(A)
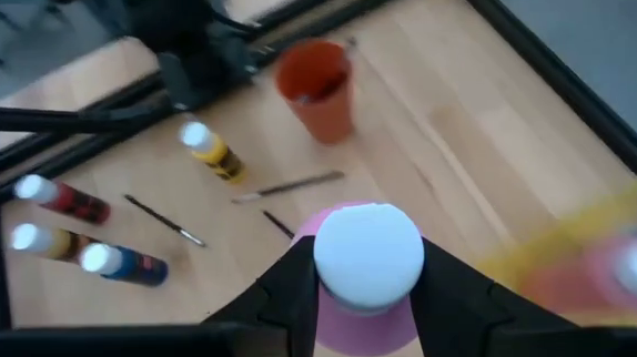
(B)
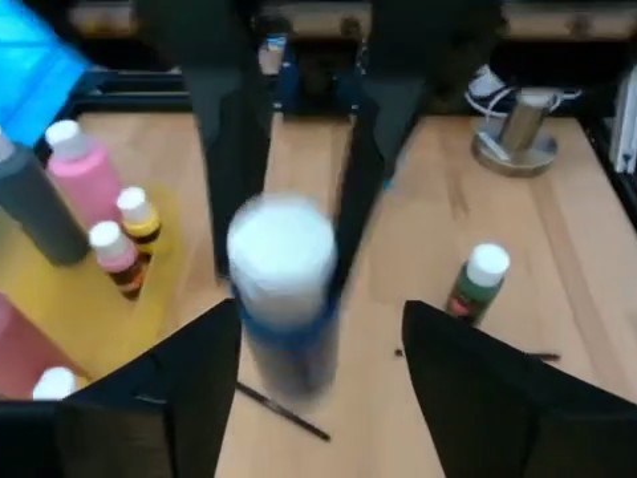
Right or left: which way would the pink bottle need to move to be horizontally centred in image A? Left
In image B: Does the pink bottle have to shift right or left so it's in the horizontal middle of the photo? Right
